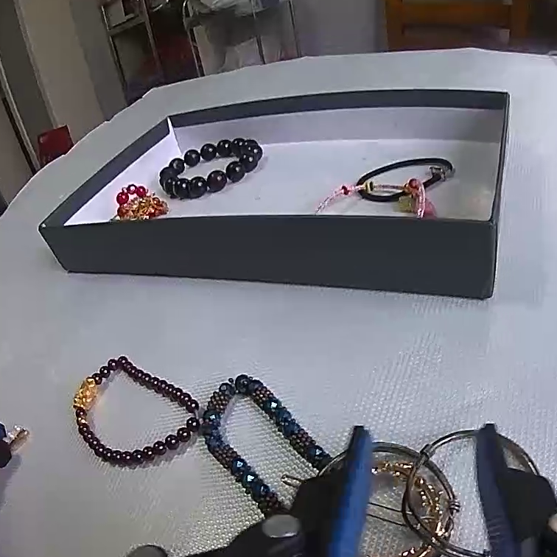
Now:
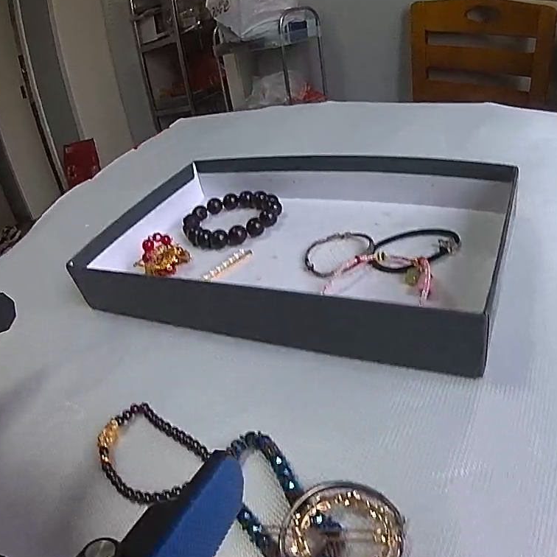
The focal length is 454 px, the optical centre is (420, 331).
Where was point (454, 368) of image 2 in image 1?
[459, 289]
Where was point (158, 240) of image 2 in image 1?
[133, 192]
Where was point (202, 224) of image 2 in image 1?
[180, 175]
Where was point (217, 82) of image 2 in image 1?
[189, 56]
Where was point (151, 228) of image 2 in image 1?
[125, 181]
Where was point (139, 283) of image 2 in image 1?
[115, 230]
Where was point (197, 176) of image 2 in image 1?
[173, 130]
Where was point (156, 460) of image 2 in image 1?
[137, 415]
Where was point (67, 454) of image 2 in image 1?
[41, 421]
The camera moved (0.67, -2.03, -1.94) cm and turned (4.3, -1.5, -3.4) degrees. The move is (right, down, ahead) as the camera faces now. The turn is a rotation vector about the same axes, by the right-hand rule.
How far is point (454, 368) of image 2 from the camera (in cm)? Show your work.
Same point in image 1: (459, 289)
Lens distortion: small
Corrected for the turn = (459, 289) rotated by (-4.3, 1.5, 3.4) degrees = (472, 326)
Disparity in y = 326 − 368 = -42 px
Pixels from centre = 326 − 331 = -5 px
Depth = (focal length × move down − pixels from centre × move ahead) ÷ disparity = (454 × (-2.03) − (-5) × (-1.94)) ÷ (-42) = (-921.62 − 9.7) ÷ (-42) = -931.32 ÷ (-42) = 22.2 cm
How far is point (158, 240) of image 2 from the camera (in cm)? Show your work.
Same point in image 1: (133, 192)
Lens distortion: too large to triangulate
Depth ≈ 28.3 cm
